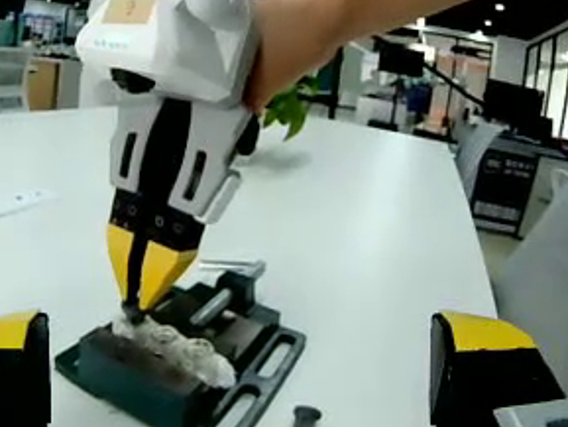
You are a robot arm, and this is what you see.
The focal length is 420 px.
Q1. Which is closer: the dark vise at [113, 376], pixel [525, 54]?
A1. The dark vise at [113, 376], by the look of it.

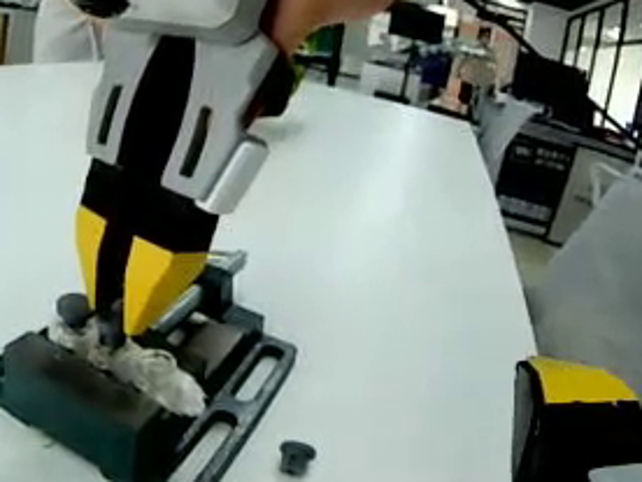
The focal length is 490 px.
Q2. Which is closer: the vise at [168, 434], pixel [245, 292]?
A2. The vise at [168, 434], by the look of it.

